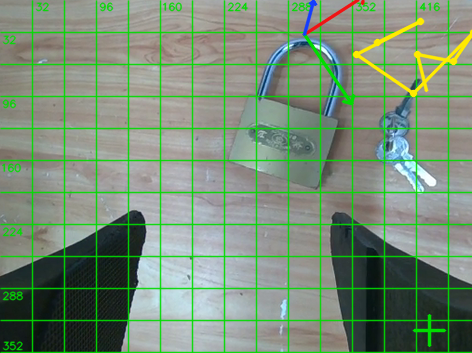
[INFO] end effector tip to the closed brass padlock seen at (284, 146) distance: 13.4 cm
